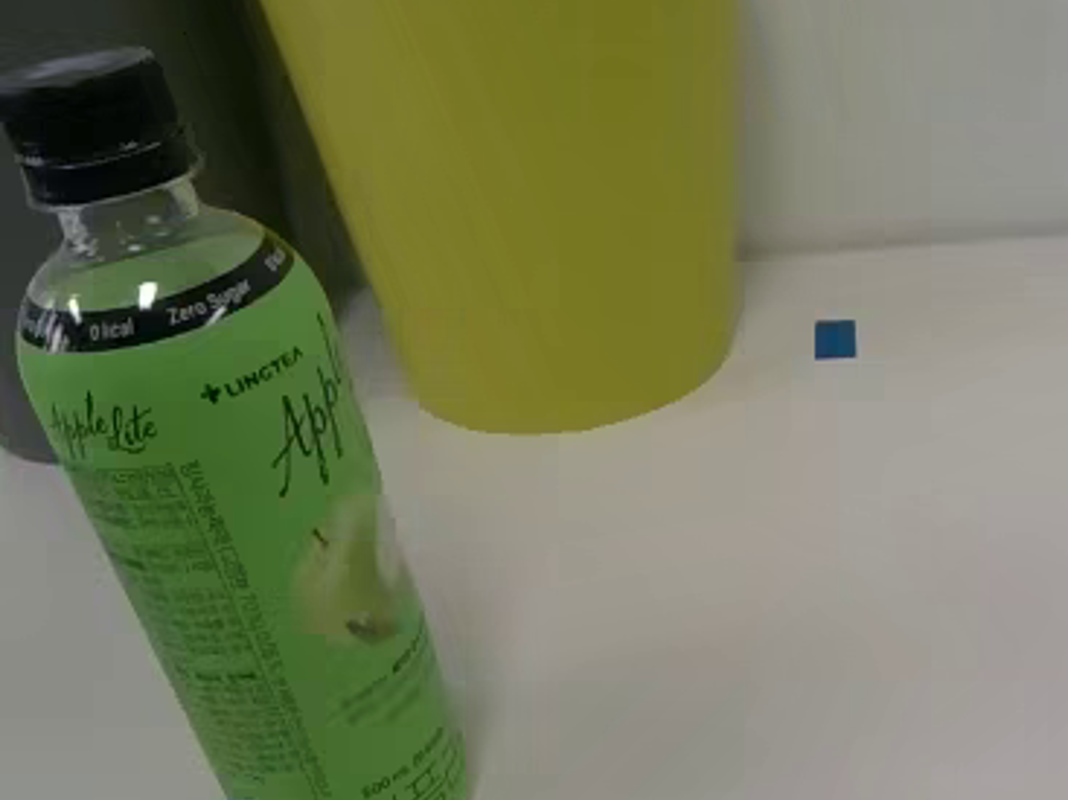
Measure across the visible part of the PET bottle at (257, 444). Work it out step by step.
Physical size ≈ 6.0 cm
Edge pixels: (92, 523), (355, 398)
Apparent size = √((355 − 92)² + (523 − 398)²) = 291 px
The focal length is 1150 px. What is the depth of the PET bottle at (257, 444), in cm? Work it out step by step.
Distance from the camera = focal length × physical size / apparent size = 1150 × 6.0 / 291 = 23.7 cm
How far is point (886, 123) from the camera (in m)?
0.585
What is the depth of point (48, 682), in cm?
38.4
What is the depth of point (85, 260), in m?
0.218
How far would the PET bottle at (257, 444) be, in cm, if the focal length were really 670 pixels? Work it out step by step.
Distance from the camera = focal length × physical size / apparent size = 670 × 6.0 / 291 = 13.8 cm
